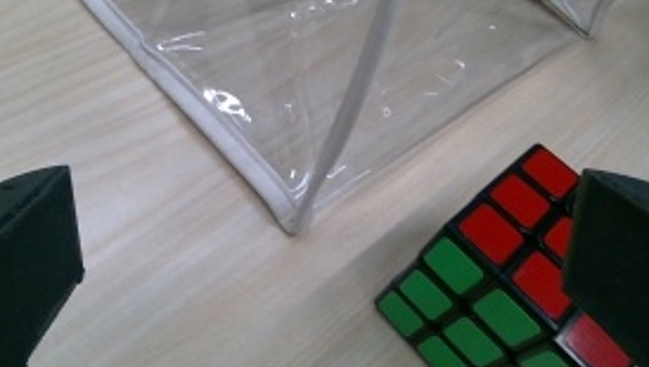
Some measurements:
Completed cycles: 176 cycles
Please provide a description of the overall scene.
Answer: A transparent plastic item with pale edging, resembling a bag or pouch, lies on a light wood-grain surface. A puzzle cube with red and green faces visible rests at the lower right. Two dark gripper fingers appear at the left and right edges of the view.
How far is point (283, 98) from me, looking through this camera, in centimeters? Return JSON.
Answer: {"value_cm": 23.4}
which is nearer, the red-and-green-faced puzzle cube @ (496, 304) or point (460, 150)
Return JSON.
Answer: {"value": "red-and-green-faced puzzle cube @ (496, 304)"}
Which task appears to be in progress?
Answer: The gripper appears to be handling a puzzle cube near a transparent bag, possibly in order to place it inside, although the photo alone does not confirm this.
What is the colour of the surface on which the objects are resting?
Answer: The surface is a light beige with a wood-grain pattern.
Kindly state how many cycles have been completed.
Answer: A total of 176 cycles have been completed.
